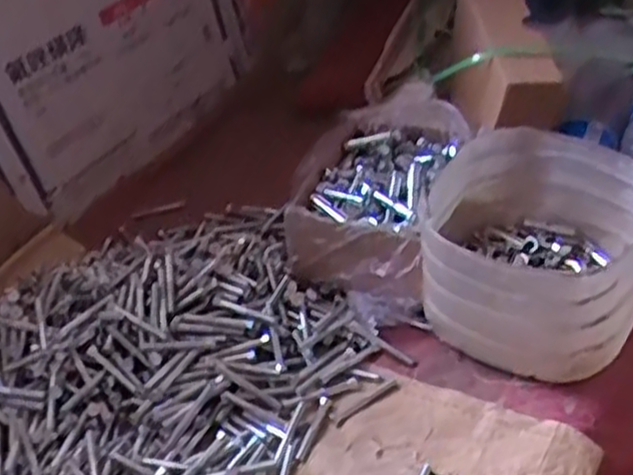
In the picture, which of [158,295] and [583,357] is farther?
[158,295]

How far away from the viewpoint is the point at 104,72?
756 millimetres

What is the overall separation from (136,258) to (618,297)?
0.400 meters

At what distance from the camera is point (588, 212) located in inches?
23.17

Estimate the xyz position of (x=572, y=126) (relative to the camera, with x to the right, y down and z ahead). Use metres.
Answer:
(0.234, -0.101, 0.676)

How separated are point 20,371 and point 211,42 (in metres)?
0.439

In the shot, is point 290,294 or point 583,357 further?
point 290,294

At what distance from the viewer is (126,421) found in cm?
57.6

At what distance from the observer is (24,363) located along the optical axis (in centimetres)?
58.5

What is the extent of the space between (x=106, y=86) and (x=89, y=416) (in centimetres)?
34.9

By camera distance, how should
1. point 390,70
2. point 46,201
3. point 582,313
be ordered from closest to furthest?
point 582,313
point 46,201
point 390,70

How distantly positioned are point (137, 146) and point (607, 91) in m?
0.513

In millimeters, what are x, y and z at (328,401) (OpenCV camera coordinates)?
(9, 122, 559)

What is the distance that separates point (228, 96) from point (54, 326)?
383 millimetres

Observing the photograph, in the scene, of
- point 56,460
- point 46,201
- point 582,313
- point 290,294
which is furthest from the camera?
point 46,201

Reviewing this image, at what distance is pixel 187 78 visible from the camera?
2.784ft

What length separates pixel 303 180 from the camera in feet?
2.153

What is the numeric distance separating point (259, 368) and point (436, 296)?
0.477 feet

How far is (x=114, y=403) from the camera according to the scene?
0.579 meters

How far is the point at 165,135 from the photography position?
2.737 ft

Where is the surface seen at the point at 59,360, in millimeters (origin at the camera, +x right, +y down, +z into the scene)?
(-198, 94, 586)

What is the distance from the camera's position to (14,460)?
0.540m

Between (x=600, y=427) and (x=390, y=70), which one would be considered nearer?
(x=600, y=427)
